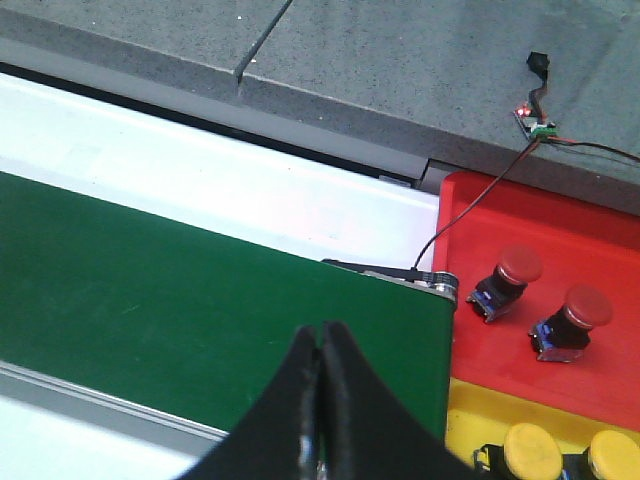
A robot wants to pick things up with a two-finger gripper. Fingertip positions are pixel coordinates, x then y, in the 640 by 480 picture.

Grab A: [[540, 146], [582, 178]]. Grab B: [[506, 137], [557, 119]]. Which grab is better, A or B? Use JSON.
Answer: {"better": "B", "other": "misses"}

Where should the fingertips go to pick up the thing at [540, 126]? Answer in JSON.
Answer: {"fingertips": [[506, 134], [559, 123]]}

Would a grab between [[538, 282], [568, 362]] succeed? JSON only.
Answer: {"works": false, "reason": "slips"}

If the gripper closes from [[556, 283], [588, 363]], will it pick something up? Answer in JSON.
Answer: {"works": true}

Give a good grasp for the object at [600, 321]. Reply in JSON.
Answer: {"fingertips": [[543, 297], [604, 347]]}

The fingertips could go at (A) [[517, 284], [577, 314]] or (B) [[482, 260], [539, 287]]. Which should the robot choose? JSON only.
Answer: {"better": "B", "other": "finger_hits_object"}

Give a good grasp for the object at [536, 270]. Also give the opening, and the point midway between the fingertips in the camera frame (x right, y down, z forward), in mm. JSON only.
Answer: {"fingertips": [[479, 262], [538, 301]], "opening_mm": 59, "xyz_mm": [171, 48, 444]}

